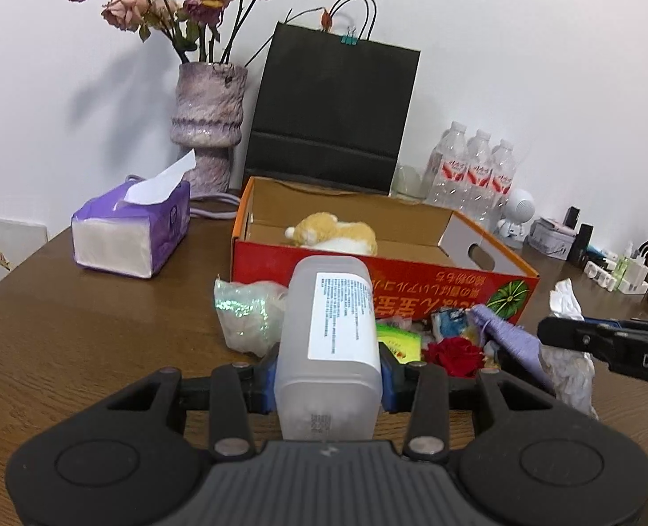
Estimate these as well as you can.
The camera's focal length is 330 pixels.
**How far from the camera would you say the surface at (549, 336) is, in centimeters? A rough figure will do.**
16 centimeters

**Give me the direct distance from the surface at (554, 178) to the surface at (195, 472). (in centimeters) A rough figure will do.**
91 centimeters

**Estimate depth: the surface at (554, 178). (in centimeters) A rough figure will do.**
67 centimeters

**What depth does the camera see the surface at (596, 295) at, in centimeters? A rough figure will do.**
52 centimeters

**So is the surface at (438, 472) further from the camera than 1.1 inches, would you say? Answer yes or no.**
yes

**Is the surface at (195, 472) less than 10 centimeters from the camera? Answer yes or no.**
yes

